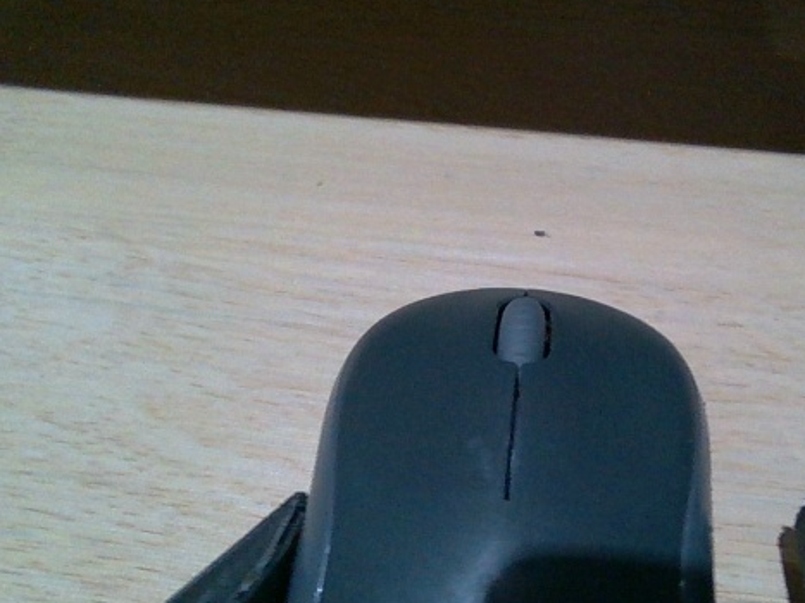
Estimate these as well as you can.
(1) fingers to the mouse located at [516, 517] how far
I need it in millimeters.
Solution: It measures 18 millimeters.
